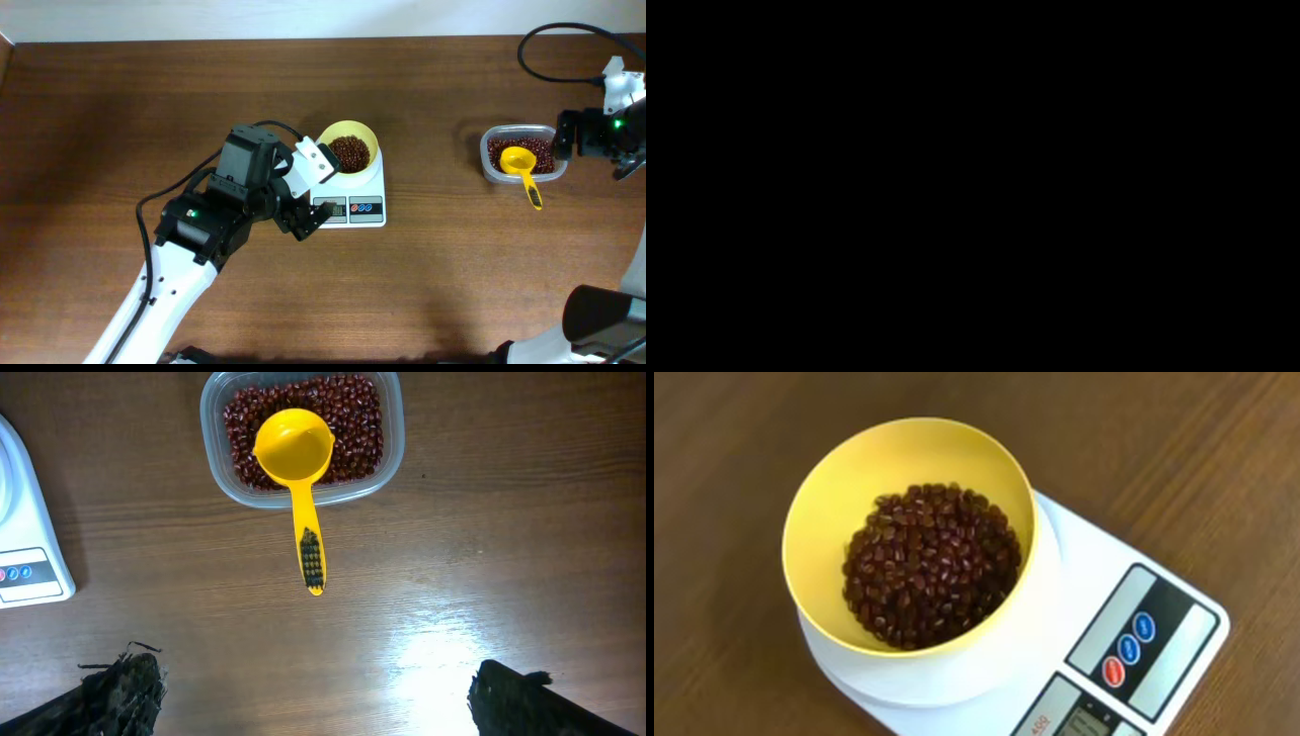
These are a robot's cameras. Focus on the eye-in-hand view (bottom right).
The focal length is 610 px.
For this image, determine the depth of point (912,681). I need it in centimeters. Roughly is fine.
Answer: Approximately 31 centimeters.
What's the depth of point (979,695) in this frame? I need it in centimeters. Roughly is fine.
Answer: Roughly 31 centimeters.
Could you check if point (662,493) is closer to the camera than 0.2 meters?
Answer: No
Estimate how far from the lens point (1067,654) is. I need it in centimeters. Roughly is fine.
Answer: Estimated at 31 centimeters.
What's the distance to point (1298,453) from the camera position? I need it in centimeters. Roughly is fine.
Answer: Roughly 36 centimeters.
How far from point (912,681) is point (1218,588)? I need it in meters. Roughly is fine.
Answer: Best guess: 0.18 meters.
